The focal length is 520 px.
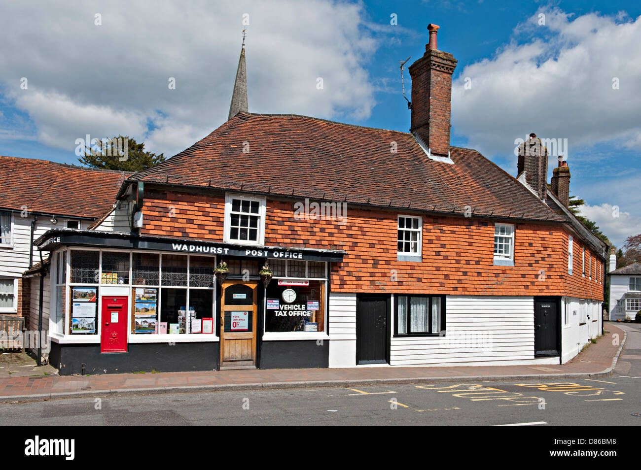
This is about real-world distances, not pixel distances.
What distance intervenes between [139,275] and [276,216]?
13.8 ft

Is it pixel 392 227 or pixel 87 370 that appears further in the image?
pixel 392 227

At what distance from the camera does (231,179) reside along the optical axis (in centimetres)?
1509

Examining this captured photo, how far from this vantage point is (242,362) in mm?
14391

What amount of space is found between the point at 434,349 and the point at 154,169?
10.4m

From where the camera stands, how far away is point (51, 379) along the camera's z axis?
1188 cm

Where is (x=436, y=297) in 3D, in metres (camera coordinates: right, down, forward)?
(3.89, 2.11, 17.52)

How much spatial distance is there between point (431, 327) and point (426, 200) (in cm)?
425

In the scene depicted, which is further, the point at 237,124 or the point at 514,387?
the point at 237,124

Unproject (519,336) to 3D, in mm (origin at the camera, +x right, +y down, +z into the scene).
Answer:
(7180, 3675, 18812)

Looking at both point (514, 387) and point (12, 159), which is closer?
point (514, 387)

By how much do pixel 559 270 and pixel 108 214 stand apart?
16.1 metres

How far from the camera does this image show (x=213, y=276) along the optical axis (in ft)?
46.6

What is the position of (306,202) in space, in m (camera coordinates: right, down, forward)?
(-0.41, -0.98, 15.81)

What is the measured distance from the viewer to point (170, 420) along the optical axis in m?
8.42

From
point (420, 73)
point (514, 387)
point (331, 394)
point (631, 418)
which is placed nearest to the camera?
point (631, 418)

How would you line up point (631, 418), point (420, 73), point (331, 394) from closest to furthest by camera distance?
point (631, 418)
point (331, 394)
point (420, 73)

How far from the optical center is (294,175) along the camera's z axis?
16.5 meters

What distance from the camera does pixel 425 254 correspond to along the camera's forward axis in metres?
17.4

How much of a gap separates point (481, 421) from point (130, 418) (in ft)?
19.0

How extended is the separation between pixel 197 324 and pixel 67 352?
3168mm

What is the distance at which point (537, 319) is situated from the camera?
19.3m

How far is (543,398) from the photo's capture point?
11.7 metres
